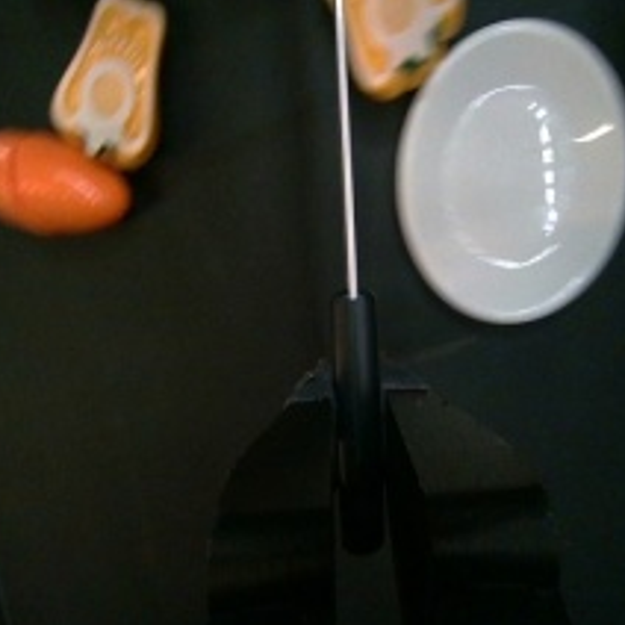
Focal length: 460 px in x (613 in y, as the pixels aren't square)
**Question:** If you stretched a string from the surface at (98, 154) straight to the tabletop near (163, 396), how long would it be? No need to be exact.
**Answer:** 0.10 m.

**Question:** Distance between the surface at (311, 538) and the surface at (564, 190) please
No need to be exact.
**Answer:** 0.19 m.

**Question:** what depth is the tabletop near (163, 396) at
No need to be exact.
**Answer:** 0.26 m.

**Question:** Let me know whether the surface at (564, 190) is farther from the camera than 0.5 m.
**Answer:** Nope.

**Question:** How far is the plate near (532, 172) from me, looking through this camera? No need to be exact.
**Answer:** 0.21 m.

